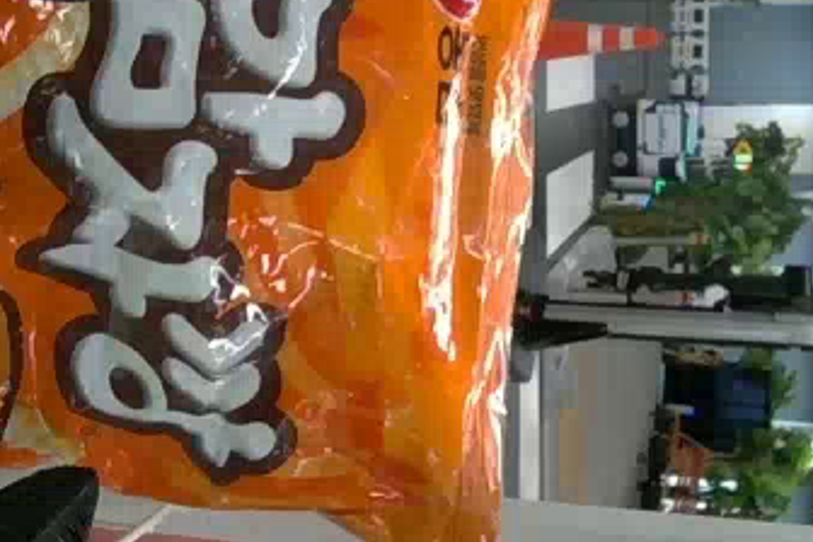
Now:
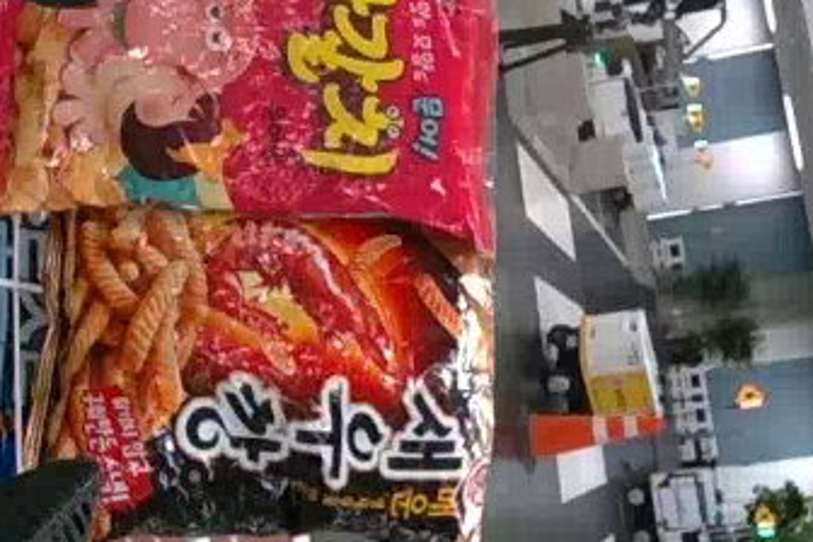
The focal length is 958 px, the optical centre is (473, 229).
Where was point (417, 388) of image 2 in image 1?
out of view
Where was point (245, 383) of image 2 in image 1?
out of view
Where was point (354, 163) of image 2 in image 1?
out of view
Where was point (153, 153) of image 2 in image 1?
out of view
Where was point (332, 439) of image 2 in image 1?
out of view
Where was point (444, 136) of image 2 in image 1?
out of view
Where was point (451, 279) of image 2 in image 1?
out of view
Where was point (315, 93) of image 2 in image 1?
out of view
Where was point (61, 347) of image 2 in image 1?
out of view
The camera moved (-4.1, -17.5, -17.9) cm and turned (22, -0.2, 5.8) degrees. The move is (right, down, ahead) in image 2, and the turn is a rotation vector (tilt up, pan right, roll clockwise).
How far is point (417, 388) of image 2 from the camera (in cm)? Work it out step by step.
In image 1: out of view, so can't triangulate
Depth by eye: about 43.3 cm
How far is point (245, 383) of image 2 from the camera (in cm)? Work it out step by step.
In image 1: out of view, so can't triangulate
Depth by eye: about 40.2 cm
